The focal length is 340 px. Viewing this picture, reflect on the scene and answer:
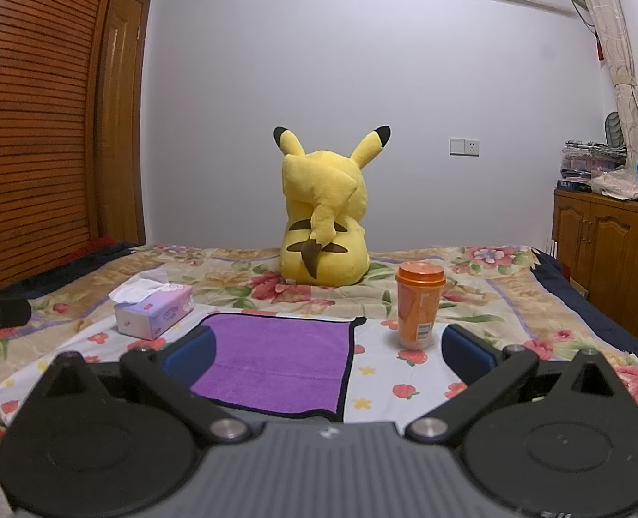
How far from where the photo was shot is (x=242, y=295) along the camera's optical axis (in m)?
0.849

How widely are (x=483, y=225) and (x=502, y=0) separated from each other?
144.3 centimetres

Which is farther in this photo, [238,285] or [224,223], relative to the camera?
[224,223]

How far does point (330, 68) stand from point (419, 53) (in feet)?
1.691

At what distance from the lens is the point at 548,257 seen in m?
0.974

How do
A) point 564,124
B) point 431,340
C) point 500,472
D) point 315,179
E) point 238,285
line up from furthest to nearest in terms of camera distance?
1. point 564,124
2. point 238,285
3. point 315,179
4. point 431,340
5. point 500,472

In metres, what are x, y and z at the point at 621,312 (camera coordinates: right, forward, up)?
(1.280, 1.014, -0.242)

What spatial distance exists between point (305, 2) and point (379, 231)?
1.450m

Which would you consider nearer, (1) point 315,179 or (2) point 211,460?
(2) point 211,460

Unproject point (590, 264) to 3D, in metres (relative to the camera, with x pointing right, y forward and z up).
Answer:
(1.320, 1.285, -0.038)

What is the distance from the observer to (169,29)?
1741 mm

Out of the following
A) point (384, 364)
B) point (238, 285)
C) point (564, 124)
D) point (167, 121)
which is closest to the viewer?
point (384, 364)

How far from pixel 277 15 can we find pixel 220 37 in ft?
1.247

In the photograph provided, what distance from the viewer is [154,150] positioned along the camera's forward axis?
1969 mm

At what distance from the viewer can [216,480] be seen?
0.141 ft

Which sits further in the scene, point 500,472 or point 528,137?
point 528,137

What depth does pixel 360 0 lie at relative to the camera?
5.104ft

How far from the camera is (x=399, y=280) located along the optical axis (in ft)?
1.744

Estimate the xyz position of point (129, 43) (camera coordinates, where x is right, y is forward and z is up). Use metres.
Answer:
(-1.236, 1.617, 1.360)

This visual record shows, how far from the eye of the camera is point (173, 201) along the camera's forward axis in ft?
6.686

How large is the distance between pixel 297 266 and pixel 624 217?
1.346 metres

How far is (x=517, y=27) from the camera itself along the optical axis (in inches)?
56.49

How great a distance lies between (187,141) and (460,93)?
164.2 cm
